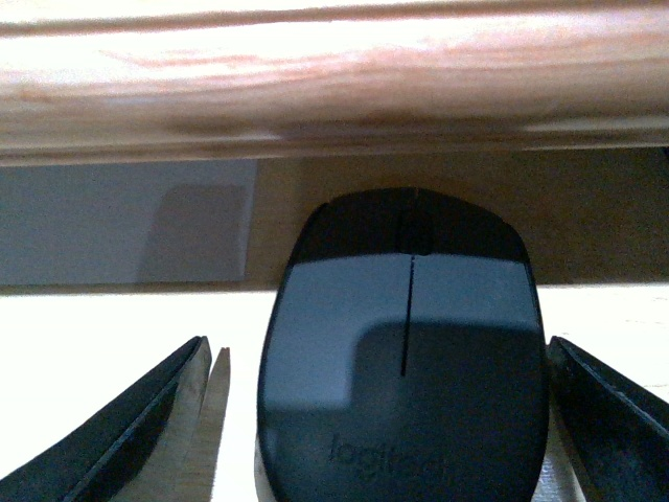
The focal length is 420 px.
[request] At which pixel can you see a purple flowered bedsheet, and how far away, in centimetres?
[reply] can't see any purple flowered bedsheet
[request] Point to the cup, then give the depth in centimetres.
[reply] not in frame
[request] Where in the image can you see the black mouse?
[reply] (x=402, y=346)
